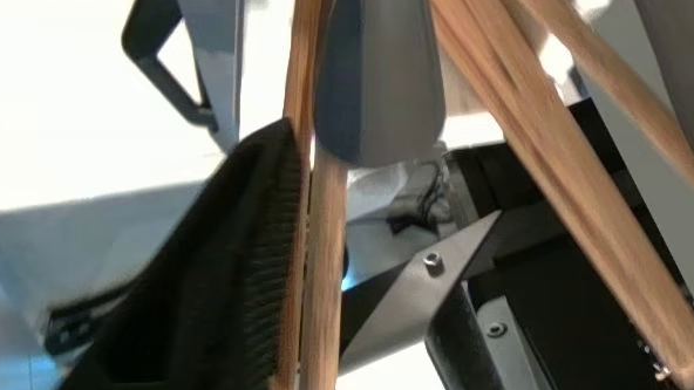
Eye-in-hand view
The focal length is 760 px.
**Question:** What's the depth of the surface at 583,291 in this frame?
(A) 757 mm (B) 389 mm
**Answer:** B

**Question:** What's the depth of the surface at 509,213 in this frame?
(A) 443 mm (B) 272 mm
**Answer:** A

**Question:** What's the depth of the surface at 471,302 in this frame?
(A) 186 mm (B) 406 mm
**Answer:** B

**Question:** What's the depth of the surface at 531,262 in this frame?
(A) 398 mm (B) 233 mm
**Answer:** A

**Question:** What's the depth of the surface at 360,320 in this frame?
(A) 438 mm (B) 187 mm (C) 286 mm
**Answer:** A

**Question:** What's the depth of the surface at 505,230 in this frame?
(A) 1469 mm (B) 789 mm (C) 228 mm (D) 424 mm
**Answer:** D

